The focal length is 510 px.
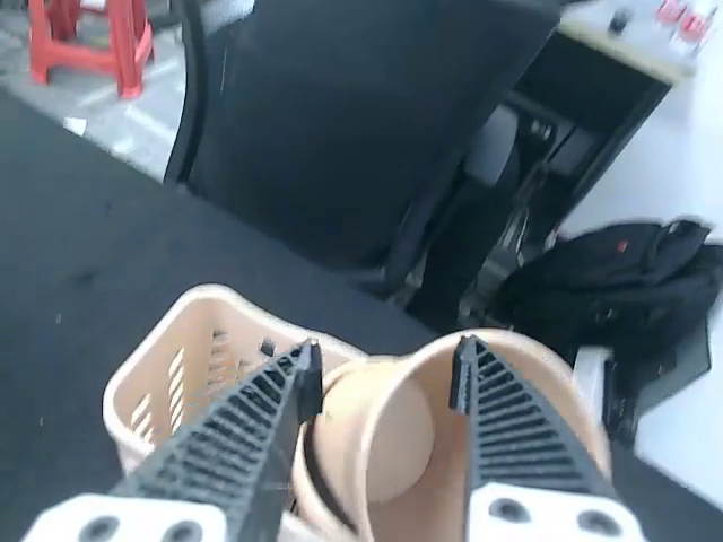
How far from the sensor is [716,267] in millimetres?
808

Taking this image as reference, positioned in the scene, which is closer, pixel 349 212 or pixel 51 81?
pixel 349 212

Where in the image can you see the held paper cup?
(384, 434)

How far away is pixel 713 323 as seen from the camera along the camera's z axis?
799 mm

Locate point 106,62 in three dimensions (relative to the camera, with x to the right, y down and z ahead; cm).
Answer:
(-66.4, -53.7, 137.6)

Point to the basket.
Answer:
(171, 361)

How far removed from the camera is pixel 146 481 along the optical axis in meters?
0.082

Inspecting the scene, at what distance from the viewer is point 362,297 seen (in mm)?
435

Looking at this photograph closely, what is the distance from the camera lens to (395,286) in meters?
0.675

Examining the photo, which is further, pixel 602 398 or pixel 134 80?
pixel 134 80

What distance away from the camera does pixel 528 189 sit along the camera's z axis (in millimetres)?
1211

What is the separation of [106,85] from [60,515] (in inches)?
60.89

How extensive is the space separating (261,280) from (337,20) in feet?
0.862

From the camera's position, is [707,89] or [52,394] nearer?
[52,394]

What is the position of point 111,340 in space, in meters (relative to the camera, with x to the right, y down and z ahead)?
(-0.167, 0.053, 0.352)

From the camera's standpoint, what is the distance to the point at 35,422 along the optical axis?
0.309 m

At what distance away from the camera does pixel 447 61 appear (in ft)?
1.594

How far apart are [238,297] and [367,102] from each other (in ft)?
0.830

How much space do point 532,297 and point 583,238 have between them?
153 mm
